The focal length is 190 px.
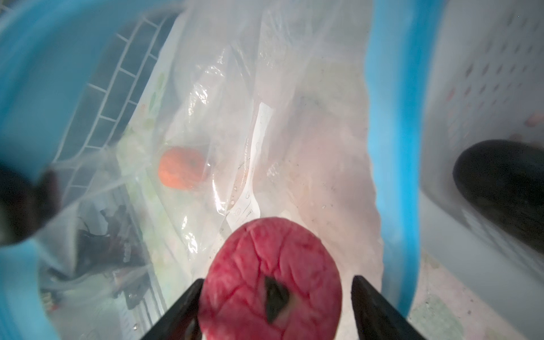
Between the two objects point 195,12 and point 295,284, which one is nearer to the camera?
point 295,284

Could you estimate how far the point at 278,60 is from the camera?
9.97 inches

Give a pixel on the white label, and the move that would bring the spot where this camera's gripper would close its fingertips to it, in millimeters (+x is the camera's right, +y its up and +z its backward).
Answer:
[250, 170], offset (-33, 58, -158)

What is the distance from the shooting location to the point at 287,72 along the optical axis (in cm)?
24.3

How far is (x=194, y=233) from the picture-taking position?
0.966 feet

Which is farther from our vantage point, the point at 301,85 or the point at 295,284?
the point at 301,85

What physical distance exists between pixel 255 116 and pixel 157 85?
320 mm

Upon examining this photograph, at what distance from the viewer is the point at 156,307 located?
31.8 cm

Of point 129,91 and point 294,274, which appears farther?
point 129,91

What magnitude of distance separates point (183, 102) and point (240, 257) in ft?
1.20

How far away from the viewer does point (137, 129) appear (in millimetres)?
456

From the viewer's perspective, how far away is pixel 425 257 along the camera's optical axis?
0.15 meters

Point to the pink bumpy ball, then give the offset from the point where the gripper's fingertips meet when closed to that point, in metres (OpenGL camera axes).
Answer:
(271,280), offset (-0.001, 0.013, 0.020)

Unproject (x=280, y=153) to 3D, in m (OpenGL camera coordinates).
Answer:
(0.005, 0.026, -0.232)

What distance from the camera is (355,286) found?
3.46 inches

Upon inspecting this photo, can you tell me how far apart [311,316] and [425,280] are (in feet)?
0.42

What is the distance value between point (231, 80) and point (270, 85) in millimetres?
81

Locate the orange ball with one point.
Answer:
(182, 168)

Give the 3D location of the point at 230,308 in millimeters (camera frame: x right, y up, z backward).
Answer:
(-17, -46, -71)

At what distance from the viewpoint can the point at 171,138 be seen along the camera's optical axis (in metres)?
0.37
